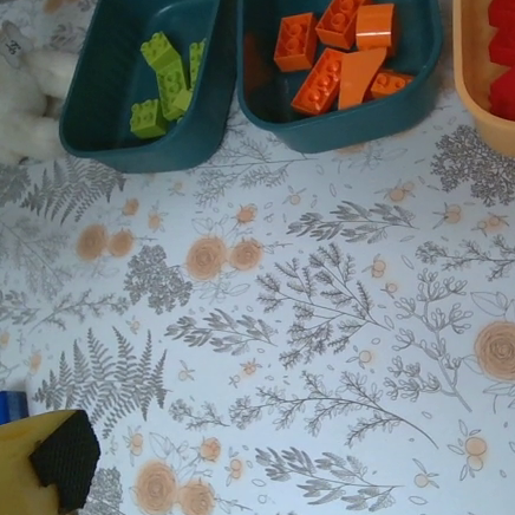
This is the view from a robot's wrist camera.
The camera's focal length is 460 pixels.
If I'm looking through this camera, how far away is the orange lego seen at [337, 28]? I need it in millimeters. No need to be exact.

416 millimeters

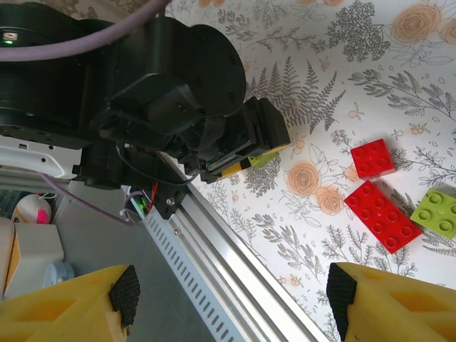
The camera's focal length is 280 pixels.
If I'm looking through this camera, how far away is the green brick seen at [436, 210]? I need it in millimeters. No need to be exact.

228 millimeters

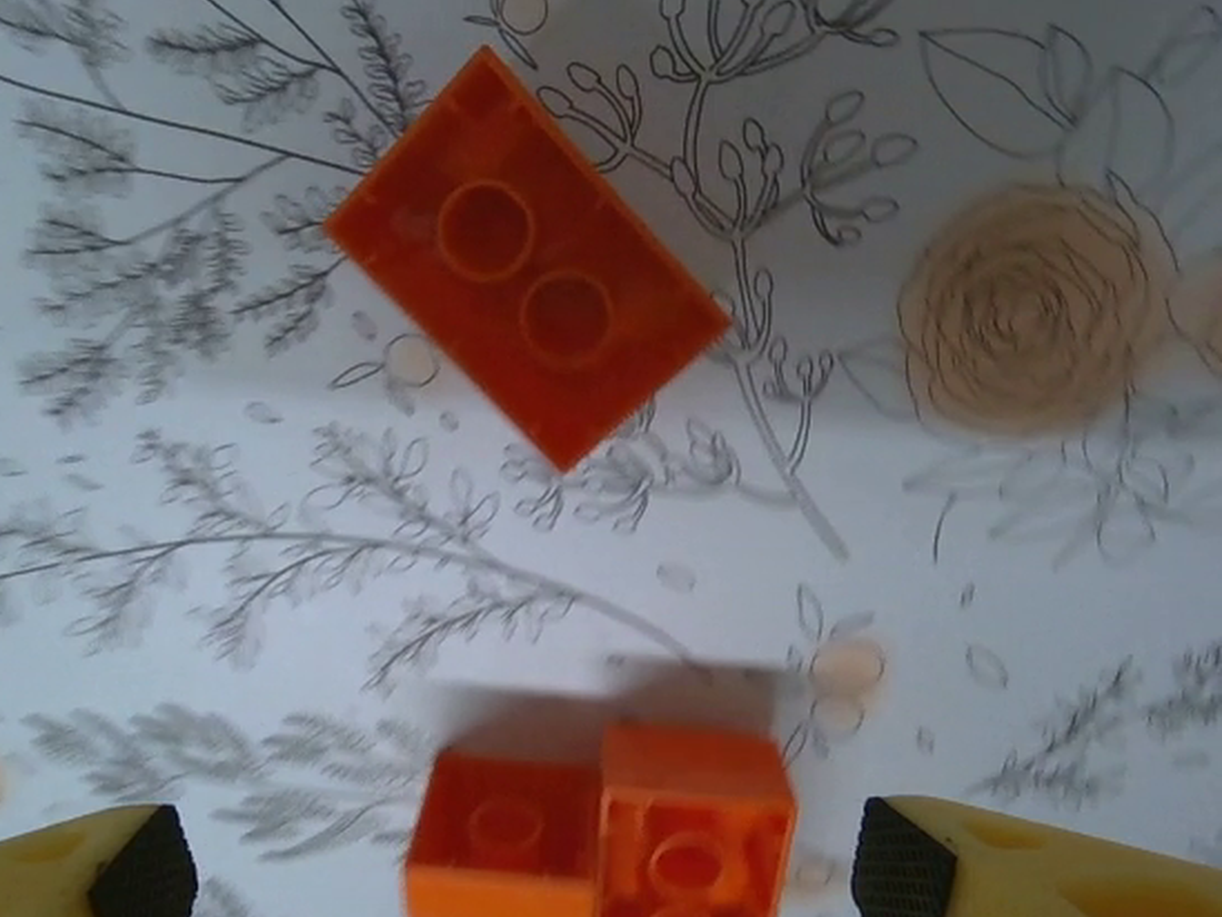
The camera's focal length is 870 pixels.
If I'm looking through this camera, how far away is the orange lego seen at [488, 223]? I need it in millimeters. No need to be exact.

115 millimeters

